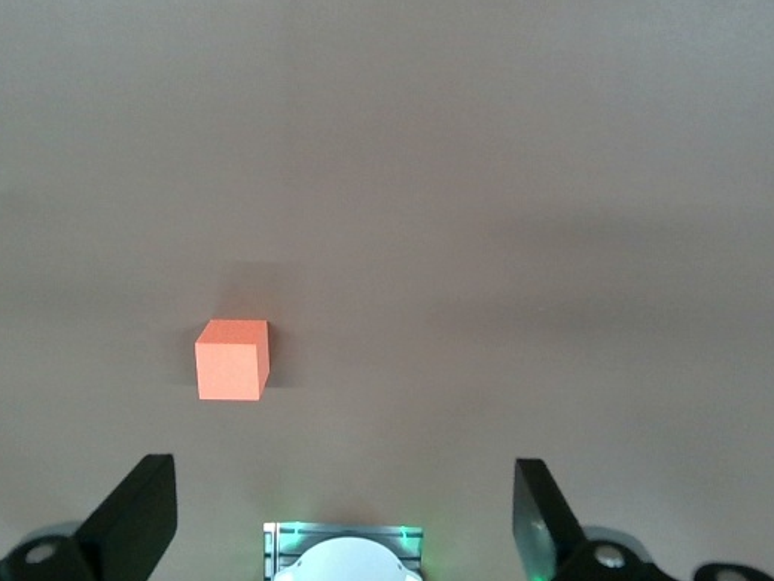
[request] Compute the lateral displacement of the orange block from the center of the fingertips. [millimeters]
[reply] 139 millimeters to the left.
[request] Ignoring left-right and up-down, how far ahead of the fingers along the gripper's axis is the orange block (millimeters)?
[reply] Approx. 396 millimeters.
